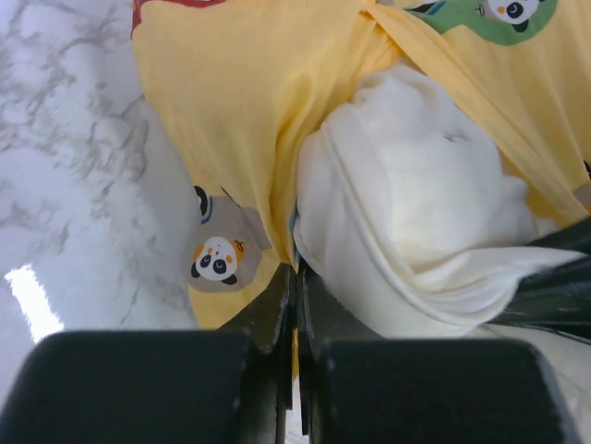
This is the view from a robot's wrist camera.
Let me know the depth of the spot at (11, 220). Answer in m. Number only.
0.162
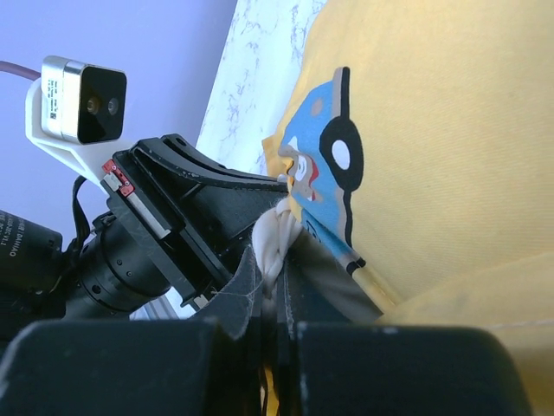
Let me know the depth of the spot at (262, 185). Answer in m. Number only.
0.187
